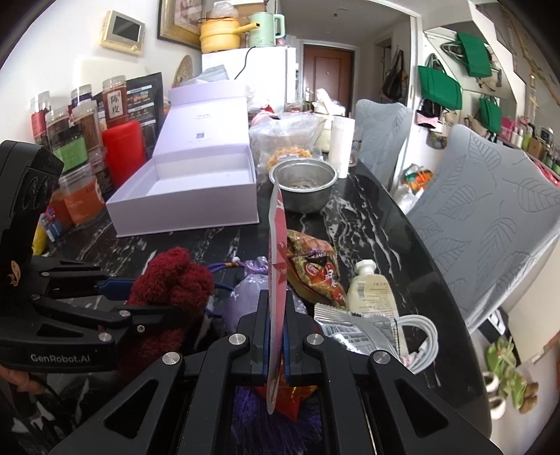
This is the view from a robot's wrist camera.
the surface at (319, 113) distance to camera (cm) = 52
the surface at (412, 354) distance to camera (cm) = 13
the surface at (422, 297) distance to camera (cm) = 19
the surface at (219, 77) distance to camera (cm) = 57
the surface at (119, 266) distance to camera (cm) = 22
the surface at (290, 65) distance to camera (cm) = 85
